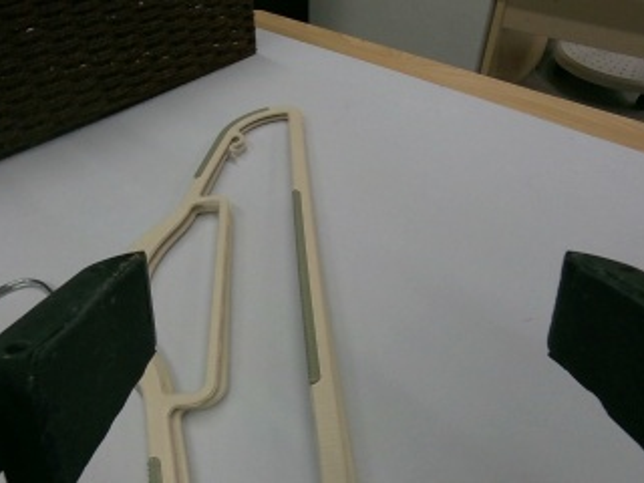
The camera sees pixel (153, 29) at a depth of 41.1 cm.
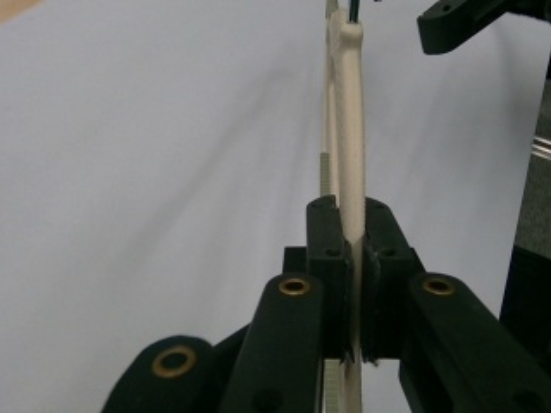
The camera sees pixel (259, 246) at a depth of 23.9 cm.
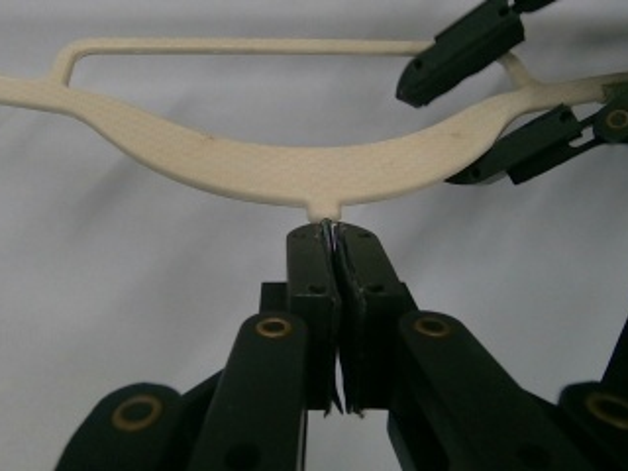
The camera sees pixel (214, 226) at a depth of 16.4 cm.
